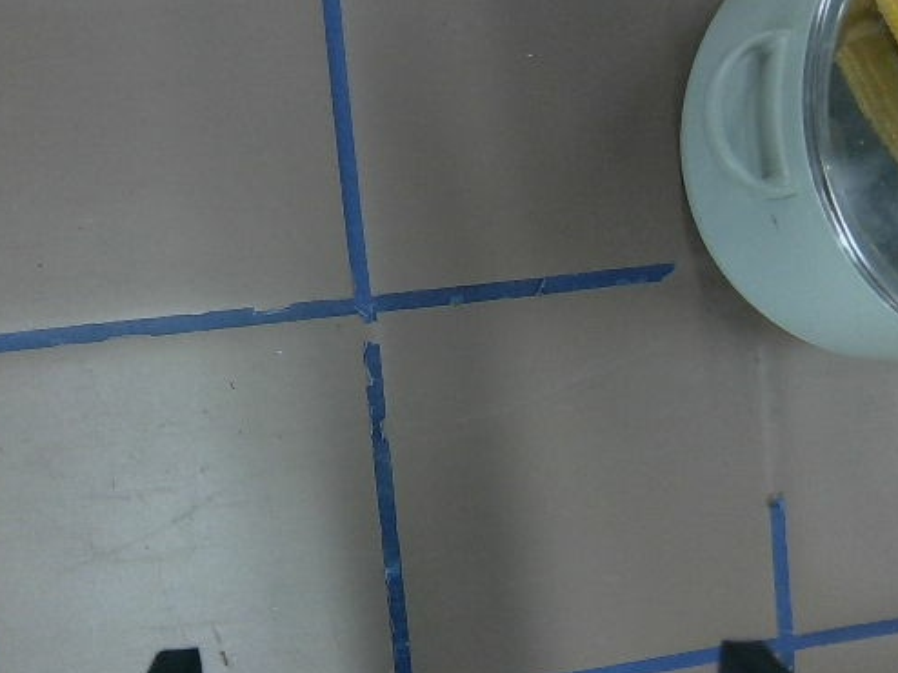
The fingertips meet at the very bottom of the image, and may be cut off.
- Project the fingertip-to-corn near x=886, y=91 vector onto the approach axis: how long is it?
- The approach depth from the fingertips to the corn near x=886, y=91 is about 0.317 meters.
- Estimate how far the corn near x=886, y=91 sits to the left or right of the gripper tips.
- Relative to the jaws, the side-to-side position of the corn near x=886, y=91 is 0.260 meters right.
- From the hand camera, give the corn near x=886, y=91's vertical offset from the gripper centerline.
- In the gripper's frame, the corn near x=886, y=91 sits relative to its pointing line, up or down, at 0.173 meters up.
